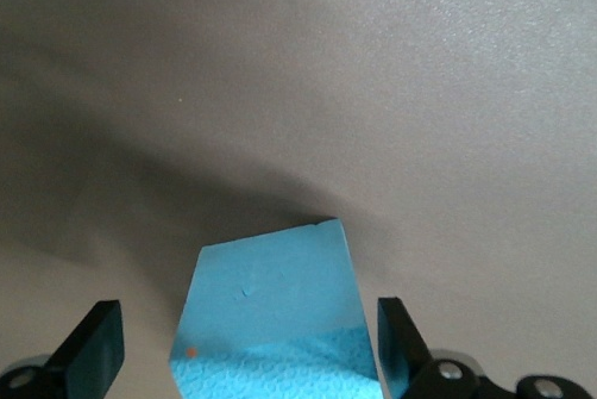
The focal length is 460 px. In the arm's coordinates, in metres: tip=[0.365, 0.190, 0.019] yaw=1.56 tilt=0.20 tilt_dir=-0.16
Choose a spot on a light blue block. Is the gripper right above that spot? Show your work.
Light blue block: at (276, 323)
Where the gripper would land: (250, 307)
Offset right in the image: about 0.010 m
Offset up in the image: about 0.019 m (measured in the arm's xy plane; from this camera angle, the point appears below the landing spot)
Image right, in the arm's axes = (cos(yaw), sin(yaw)) = (cos(1.56), sin(1.56)) = (0.011, 1.000)
Image up, in the arm's axes = (-sin(yaw), cos(yaw)) = (-1.000, 0.011)
Move = offset right * image right + offset up * image up = 0.010 * (0.011, 1.000) + 0.019 * (-1.000, 0.011) = (-0.019, 0.010) m
Target = tip + move = (0.365, 0.190) + (-0.019, 0.010) = (0.346, 0.200) m
Distance to move = sqrt((-0.019)^2 + 0.010^2) = 0.021 m
Lined up (within 0.02 m)? 0.021 >= 0.02, so no
